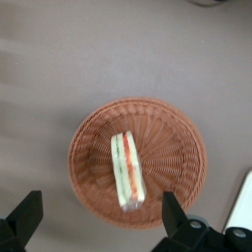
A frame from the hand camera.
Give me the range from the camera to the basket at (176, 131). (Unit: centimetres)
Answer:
Close to 45.4 centimetres.
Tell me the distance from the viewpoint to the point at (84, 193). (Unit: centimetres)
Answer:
About 44.8 centimetres.
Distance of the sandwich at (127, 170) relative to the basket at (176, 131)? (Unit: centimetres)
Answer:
roughly 14.4 centimetres
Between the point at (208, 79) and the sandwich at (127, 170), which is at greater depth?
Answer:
The point at (208, 79), it's more distant.
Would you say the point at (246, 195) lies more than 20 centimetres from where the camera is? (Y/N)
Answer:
Y
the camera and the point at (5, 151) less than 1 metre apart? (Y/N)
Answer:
Y
